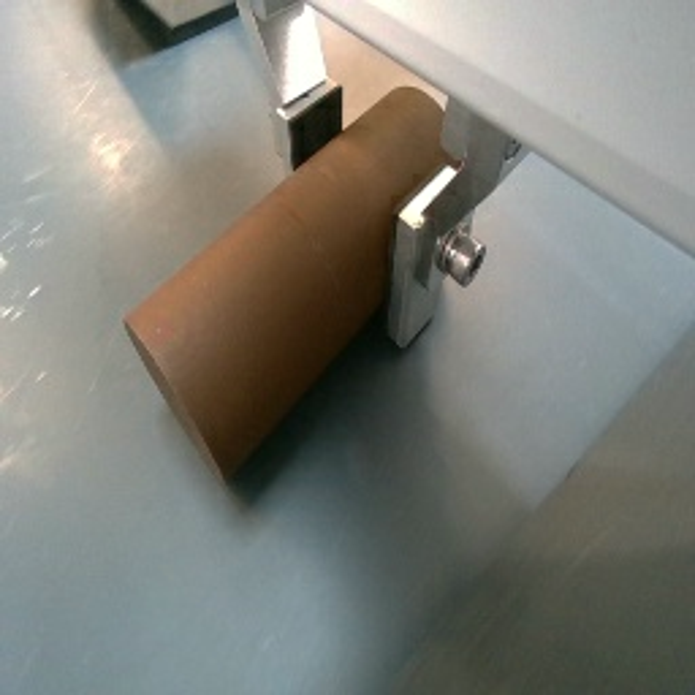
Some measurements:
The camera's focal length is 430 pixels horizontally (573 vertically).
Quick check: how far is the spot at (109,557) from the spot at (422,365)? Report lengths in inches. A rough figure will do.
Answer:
4 inches.
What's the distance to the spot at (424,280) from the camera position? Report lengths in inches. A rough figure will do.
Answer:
5 inches.
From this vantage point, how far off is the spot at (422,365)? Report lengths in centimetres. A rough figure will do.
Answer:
14 centimetres.
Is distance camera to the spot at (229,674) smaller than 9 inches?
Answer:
Yes.
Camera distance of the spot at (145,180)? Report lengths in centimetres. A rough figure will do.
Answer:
18 centimetres.
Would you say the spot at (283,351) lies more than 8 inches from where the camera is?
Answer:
No.
